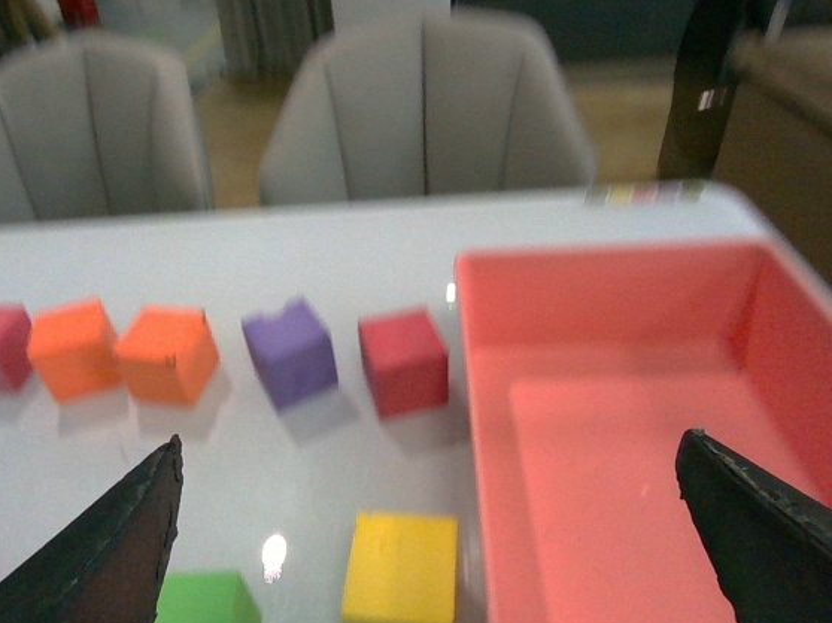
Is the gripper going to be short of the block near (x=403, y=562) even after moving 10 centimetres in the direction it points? Yes
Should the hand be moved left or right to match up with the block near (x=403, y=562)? The block near (x=403, y=562)? right.
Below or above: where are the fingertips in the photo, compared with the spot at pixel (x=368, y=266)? In the photo, the fingertips are below the spot at pixel (x=368, y=266).
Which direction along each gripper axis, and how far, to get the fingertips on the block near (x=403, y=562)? Shift 1.8 centimetres right, 21.2 centimetres down and 14.0 centimetres forward.
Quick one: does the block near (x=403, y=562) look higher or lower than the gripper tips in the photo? The block near (x=403, y=562) is lower in the photo.
